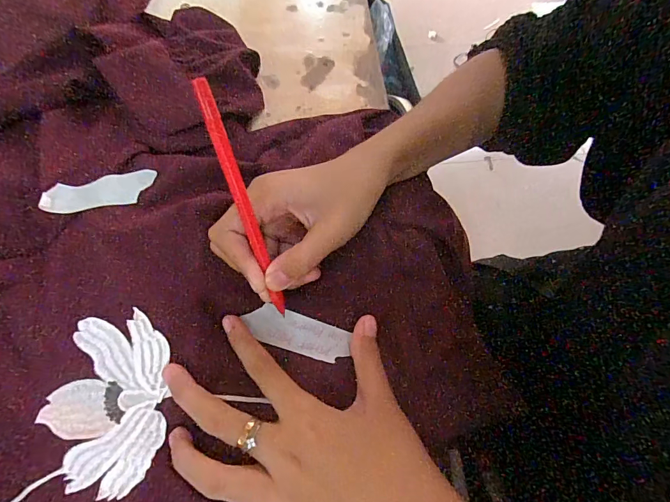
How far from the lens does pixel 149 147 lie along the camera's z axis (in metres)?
0.289

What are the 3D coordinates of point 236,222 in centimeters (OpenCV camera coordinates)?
(-5.5, -1.6, 22.0)

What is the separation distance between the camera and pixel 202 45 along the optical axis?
31.9cm

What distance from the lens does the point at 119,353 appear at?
0.738 feet

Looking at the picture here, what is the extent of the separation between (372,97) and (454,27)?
1.991 metres

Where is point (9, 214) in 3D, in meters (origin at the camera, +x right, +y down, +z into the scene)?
(-0.209, -0.023, 0.251)

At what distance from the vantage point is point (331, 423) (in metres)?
0.200

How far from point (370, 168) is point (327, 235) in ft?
0.197

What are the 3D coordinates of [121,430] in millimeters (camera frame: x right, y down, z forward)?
(-114, 95, 211)

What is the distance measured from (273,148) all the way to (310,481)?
0.215m

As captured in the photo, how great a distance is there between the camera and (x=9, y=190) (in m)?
0.260

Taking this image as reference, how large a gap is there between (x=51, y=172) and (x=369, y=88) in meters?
0.263

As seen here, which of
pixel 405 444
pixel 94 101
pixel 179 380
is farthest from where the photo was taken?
pixel 94 101

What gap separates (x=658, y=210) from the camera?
0.305 m

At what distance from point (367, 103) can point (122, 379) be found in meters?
0.283

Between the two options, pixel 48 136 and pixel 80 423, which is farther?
pixel 48 136

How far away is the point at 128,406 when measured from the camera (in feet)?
0.725

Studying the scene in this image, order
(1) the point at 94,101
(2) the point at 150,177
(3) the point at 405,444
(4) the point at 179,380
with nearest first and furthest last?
(3) the point at 405,444, (4) the point at 179,380, (2) the point at 150,177, (1) the point at 94,101

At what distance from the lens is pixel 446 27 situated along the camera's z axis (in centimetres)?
195.8

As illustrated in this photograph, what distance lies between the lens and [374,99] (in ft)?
1.162

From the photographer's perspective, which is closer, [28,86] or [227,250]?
[227,250]

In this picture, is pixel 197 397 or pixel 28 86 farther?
pixel 28 86

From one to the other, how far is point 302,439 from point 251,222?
0.380 ft
